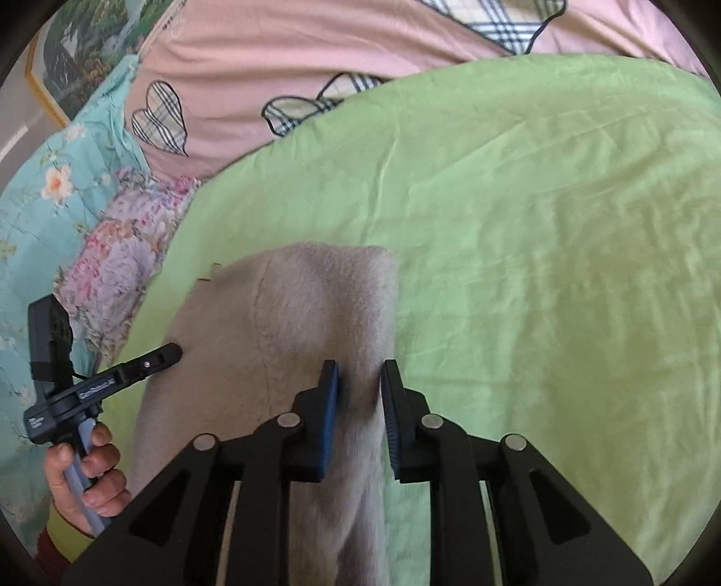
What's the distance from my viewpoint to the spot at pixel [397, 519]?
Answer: ~0.110 metres
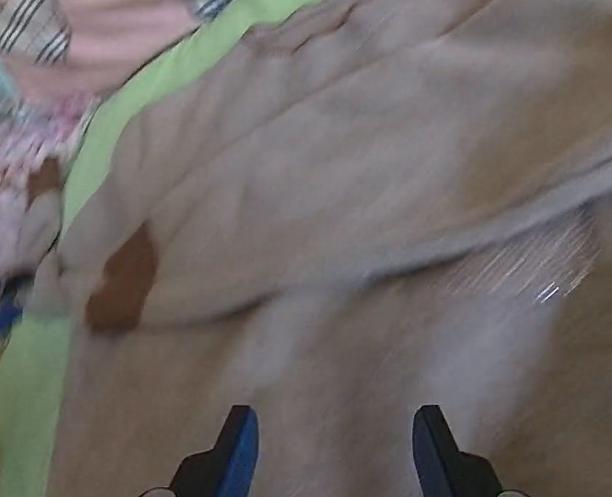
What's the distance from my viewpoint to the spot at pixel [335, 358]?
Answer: ~0.175 metres
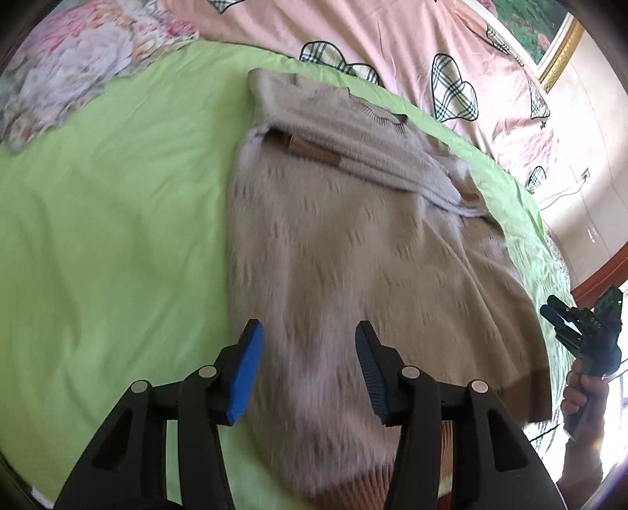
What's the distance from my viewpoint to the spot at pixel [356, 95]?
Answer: ~0.404 metres
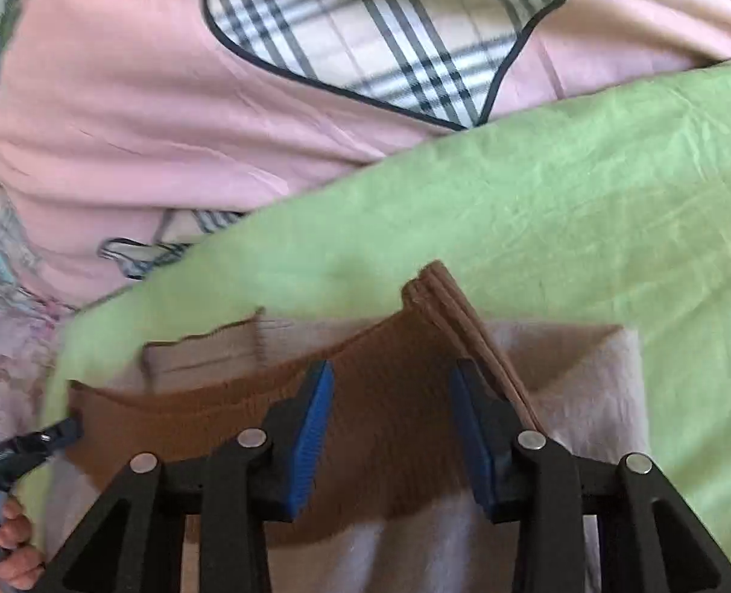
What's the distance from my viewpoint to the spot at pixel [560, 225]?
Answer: ~0.156 metres
